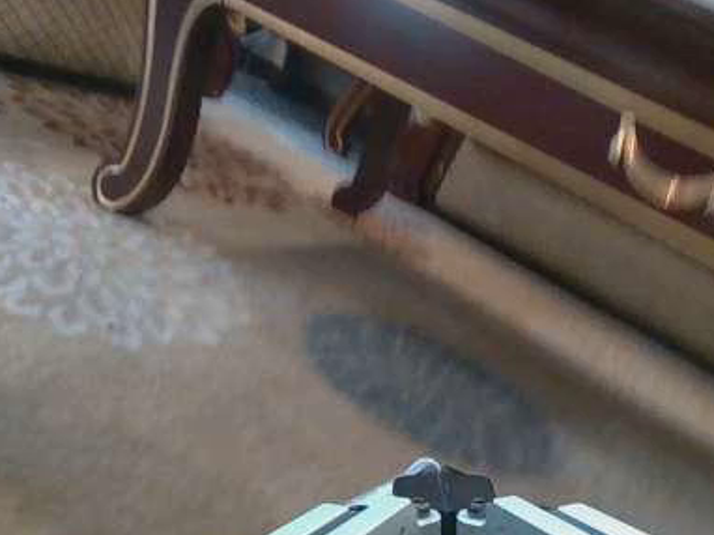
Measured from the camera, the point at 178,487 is 21 inches away.
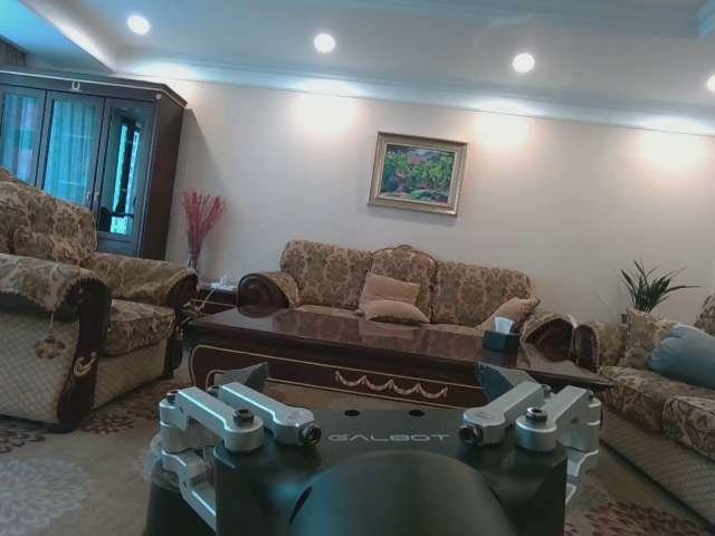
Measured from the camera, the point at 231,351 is 71 inches away.
